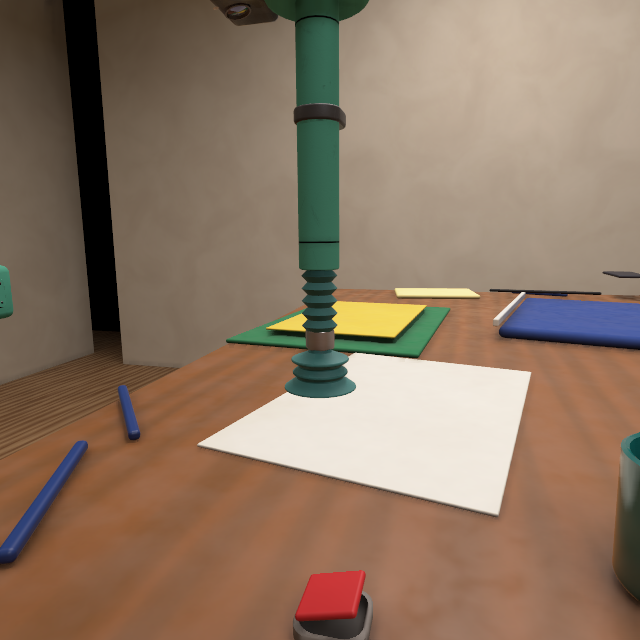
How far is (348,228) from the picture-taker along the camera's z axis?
3.00 metres

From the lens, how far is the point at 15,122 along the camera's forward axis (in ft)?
10.29

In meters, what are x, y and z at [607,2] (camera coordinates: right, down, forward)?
(1.466, -1.619, 2.479)

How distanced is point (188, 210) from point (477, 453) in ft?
10.23

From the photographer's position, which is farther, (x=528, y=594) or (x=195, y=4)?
(x=195, y=4)

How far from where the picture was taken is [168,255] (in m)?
3.34

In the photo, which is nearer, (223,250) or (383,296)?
(383,296)

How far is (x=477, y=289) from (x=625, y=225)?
830mm

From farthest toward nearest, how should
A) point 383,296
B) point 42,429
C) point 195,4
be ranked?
point 195,4 > point 42,429 > point 383,296

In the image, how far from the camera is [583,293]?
54.50 inches

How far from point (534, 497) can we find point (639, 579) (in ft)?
0.35

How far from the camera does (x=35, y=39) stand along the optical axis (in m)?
3.26

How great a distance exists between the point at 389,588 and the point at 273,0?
0.945ft

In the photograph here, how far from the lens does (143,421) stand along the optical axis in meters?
0.50

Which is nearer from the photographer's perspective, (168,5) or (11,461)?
(11,461)

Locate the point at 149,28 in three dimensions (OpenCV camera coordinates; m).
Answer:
(-1.085, -1.856, 3.095)

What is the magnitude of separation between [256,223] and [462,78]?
1468mm

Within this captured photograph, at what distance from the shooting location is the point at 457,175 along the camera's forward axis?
2.79 metres

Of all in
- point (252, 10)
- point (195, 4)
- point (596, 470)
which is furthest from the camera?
point (195, 4)

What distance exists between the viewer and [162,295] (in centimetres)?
340.3

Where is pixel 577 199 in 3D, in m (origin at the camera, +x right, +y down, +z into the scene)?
(1.411, -0.660, 2.665)

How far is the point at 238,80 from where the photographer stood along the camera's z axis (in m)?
3.01

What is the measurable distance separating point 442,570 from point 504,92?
9.566 feet
